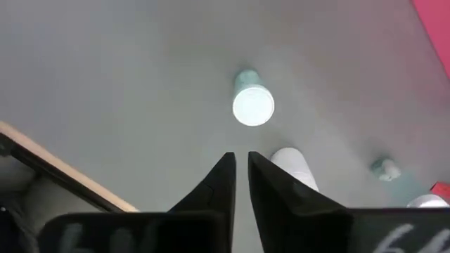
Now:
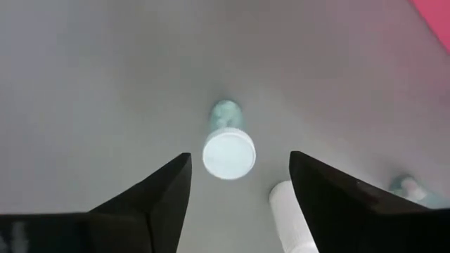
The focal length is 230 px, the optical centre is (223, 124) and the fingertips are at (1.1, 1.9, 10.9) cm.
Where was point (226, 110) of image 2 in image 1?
[249, 77]
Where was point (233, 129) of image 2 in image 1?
[258, 85]
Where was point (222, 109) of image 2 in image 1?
[245, 76]
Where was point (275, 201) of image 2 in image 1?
[279, 158]
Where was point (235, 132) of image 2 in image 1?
[260, 87]
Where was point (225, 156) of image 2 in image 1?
[249, 106]
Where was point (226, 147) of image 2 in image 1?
[252, 99]
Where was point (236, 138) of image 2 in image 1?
[260, 92]
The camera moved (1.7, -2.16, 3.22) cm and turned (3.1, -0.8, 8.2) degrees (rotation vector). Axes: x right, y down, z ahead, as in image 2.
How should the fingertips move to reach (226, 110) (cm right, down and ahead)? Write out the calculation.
Match in image 1: (249, 77)
Lens distortion: small
With the camera's turn undone = (249, 77) rotated by (-3.1, 0.8, -8.2) degrees = (246, 86)
Parallax in y = 86 - 110 = -24 px
Pixels from centre = 86 - 124 = -38 px
Depth = (focal length * move down - pixels from centre * move ahead) / parallax = (230 * (-2.16) - (-38) * 3.22) / (-24) = (-496.8 - (-122.36)) / (-24) = -374.44 / (-24) = 15.6 cm
Right of the camera = (x - centre x) * depth / focal length = (226 - 223) * 15.6 / 230 = 0.2 cm
Down from the camera = (y - centre y) * depth / focal length = (110 - 124) * 15.6 / 230 = -0.9 cm
From the fingertips = (right, down, depth) - fingertips = (0.2, -0.9, 15.6) - (1.1, 1.9, 10.9) = (-0.9, -2.8, 4.7) cm
Between the fingers? no
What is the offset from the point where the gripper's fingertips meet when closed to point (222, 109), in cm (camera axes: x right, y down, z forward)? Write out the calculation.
Match in image 1: (245, 76)
Lens distortion: small
With the camera's turn undone = (245, 76) rotated by (-3.1, 0.8, -8.2) degrees = (242, 86)
Parallax in y = 86 - 109 = -23 px
Pixels from centre = 86 - 124 = -38 px
Depth = (focal length * move down - pixels from centre * move ahead) / parallax = (230 * (-2.16) - (-38) * 3.22) / (-23) = (-496.8 - (-122.36)) / (-23) = -374.44 / (-23) = 16.3 cm
Right of the camera = (x - centre x) * depth / focal length = (222 - 223) * 16.3 / 230 = -0.1 cm
Down from the camera = (y - centre y) * depth / focal length = (109 - 124) * 16.3 / 230 = -1.1 cm
From the fingertips = (right, down, depth) - fingertips = (-0.1, -1.1, 16.3) - (1.1, 1.9, 10.9) = (-1.2, -3.0, 5.4) cm
Between the fingers? no
